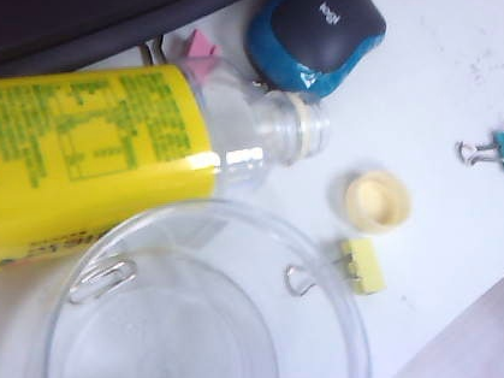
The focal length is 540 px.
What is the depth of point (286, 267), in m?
0.247
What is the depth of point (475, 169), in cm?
32.5
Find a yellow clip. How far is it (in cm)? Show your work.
Position in the image: (361, 261)
Edge pixels: (353, 240), (371, 293)
Size in the image = sqrt((371 - 353)**2 + (293 - 240)**2) = 56 px
Physical size ~ 2.6 cm
Depth = focal length * physical size / size in the image = 540 * 2.6 / 56 = 25.1 cm
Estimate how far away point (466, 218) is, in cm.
30.7
